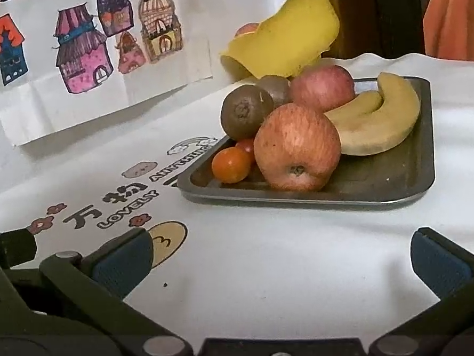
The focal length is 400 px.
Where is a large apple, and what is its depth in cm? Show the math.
Pixel: (296, 144)
Edge pixels: (276, 189), (315, 111)
Span in pixels = sqrt((315 - 276)**2 + (189 - 111)**2) = 87 px
Actual span ~ 6.3 cm
Depth = focal length * actual span / span in pixels = 400 * 6.3 / 87 = 29.0 cm
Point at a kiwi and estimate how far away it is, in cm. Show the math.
Pixel: (246, 108)
Edge pixels: (227, 135), (260, 87)
Span in pixels = sqrt((260 - 227)**2 + (135 - 87)**2) = 58 px
Actual span ~ 5.5 cm
Depth = focal length * actual span / span in pixels = 400 * 5.5 / 58 = 37.9 cm
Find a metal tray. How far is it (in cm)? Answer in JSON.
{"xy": [391, 178], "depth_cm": 30.2}
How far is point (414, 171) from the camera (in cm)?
29.5
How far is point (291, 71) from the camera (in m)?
0.621
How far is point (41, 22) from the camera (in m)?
0.419
